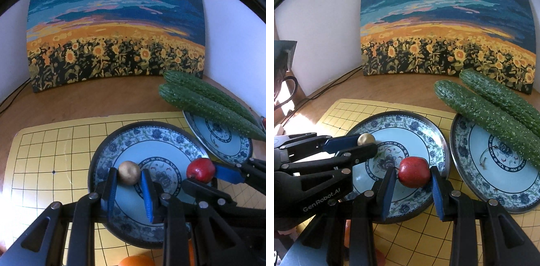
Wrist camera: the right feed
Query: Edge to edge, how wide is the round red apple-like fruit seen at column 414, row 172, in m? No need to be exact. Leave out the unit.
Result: 0.03
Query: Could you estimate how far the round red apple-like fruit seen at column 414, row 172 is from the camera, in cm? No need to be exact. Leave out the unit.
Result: 10
